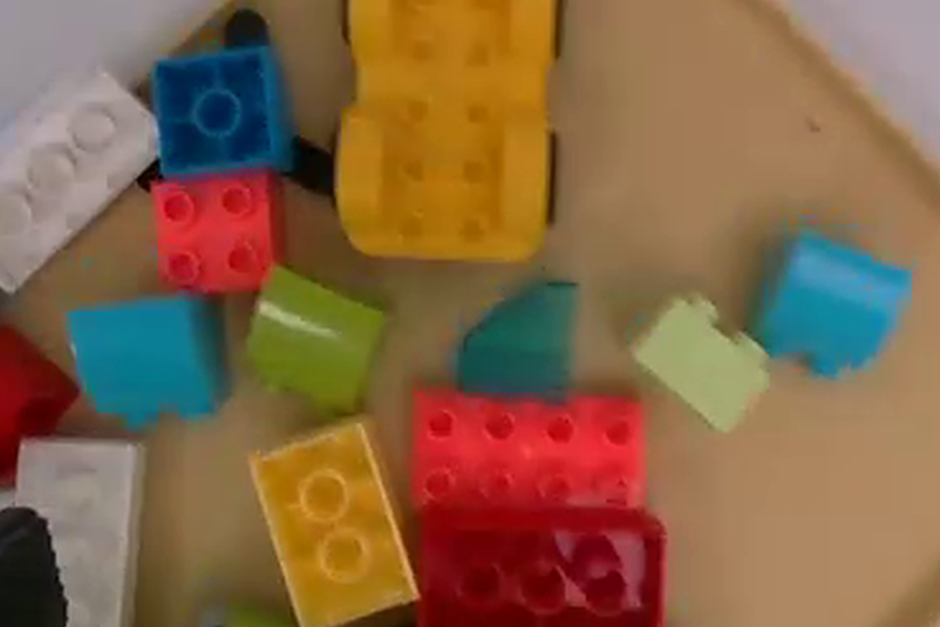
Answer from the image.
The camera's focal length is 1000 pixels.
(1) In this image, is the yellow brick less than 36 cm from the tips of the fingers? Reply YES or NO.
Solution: YES
